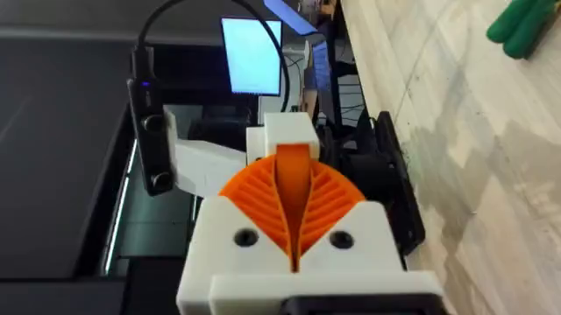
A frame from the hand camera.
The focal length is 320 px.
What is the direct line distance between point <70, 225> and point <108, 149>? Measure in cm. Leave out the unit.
70
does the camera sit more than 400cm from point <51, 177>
No.
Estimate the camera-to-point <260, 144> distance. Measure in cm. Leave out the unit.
29
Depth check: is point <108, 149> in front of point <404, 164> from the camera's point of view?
No.
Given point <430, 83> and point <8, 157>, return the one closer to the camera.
point <430, 83>
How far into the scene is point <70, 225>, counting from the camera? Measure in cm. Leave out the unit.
238
